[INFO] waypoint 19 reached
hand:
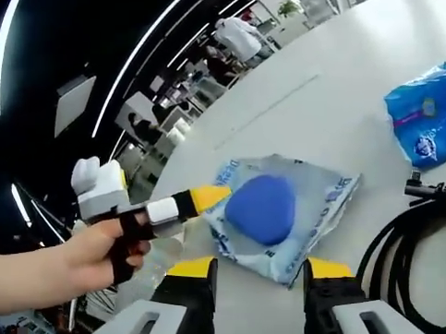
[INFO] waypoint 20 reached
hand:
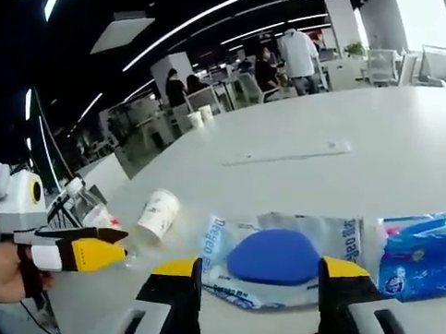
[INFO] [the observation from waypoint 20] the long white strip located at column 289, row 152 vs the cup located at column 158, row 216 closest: the cup
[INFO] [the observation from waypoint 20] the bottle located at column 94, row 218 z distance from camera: 0.252 meters
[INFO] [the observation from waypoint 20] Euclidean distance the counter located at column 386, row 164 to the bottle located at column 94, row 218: 0.493 meters
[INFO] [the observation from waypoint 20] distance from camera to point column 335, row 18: 3.289 meters
